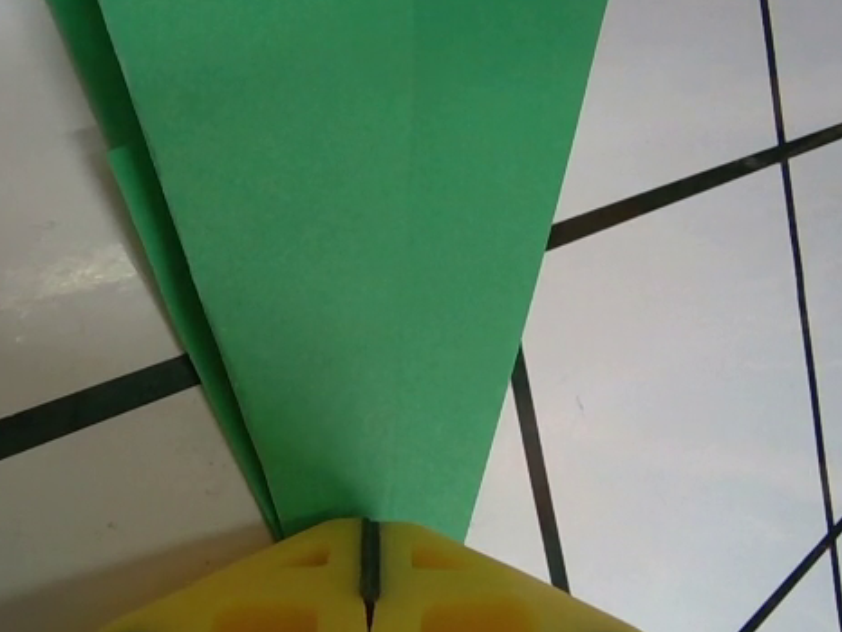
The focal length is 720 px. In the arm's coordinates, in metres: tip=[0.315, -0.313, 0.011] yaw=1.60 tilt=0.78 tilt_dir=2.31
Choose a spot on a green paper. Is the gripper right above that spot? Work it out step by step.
Green paper: at (353, 42)
Spot straight below the gripper: (352, 550)
Gap right in the image ~ -0.006 m
Gap up in the image ~ 0.066 m
Image right, in the arm's axes = (cos(yaw), sin(yaw)) = (cos(1.60), sin(1.60)) = (-0.029, 1.000)
Image up, in the arm's axes = (-sin(yaw), cos(yaw)) = (-1.000, -0.029)
Move = gap right * image right + gap up * image up = -0.006 * (-0.029, 1.000) + 0.066 * (-1.000, -0.029) = (-0.066, -0.008) m
Target = tip + move = (0.315, -0.313) + (-0.066, -0.008) = (0.249, -0.321) m
Length of the move = sqrt((-0.066)**2 + (-0.008)**2) = 0.066 m
Lined up (within 0.02 m)? 0.066 >= 0.02, so no
